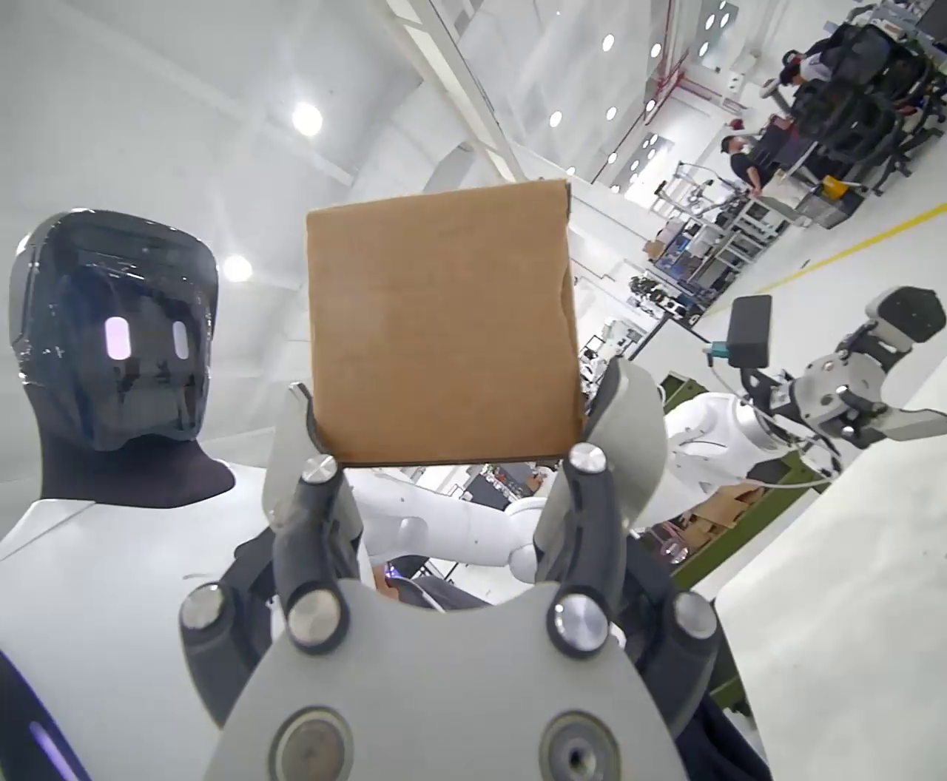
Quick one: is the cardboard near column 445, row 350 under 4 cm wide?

no

